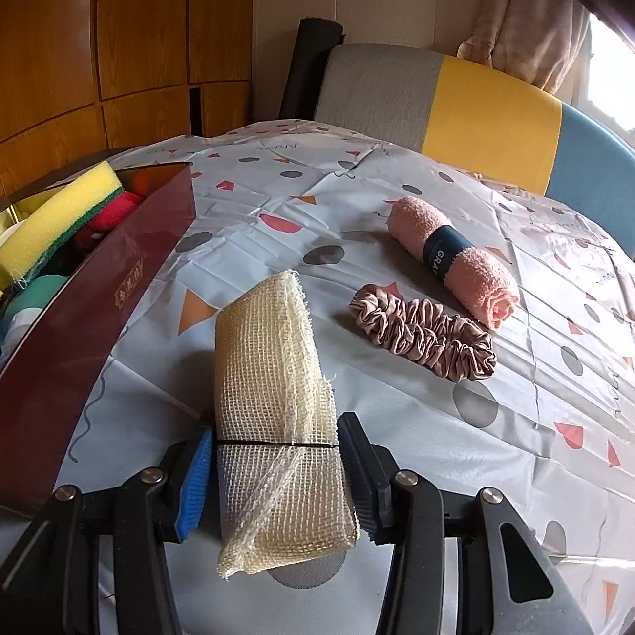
(1) How much jaw opening does the tied beige cloth near [286, 510] require? Tell me briefly.
Solution: Somewhere near 1.6 inches.
(2) Quick check: how far is the tied beige cloth near [286, 510] from the pink towel near [476, 279]? Tell me briefly.
Solution: I get 6.7 inches.
